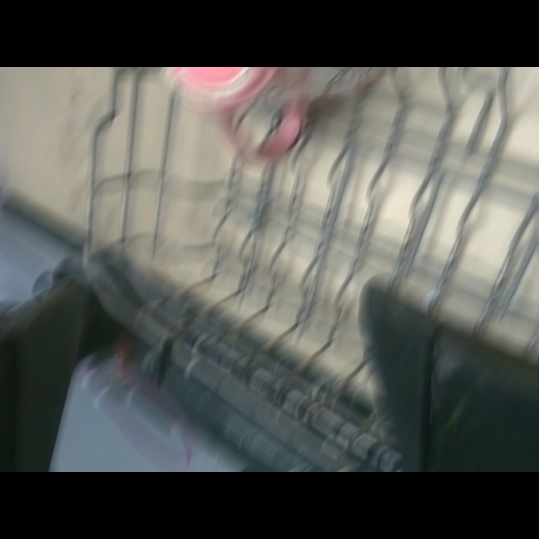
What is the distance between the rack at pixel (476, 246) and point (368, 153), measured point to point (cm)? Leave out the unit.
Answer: 8.7
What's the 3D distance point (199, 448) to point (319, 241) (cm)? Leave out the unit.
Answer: 28.8
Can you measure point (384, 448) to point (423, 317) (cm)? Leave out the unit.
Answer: 31.7
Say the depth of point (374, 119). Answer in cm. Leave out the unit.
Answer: 32.4
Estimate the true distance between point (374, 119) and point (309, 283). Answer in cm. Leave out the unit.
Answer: 12.9
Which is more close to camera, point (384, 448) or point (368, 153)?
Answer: point (368, 153)
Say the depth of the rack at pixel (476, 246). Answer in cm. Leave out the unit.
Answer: 31.1
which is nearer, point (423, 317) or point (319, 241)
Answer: point (423, 317)
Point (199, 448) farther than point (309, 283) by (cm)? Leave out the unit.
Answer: 15.1
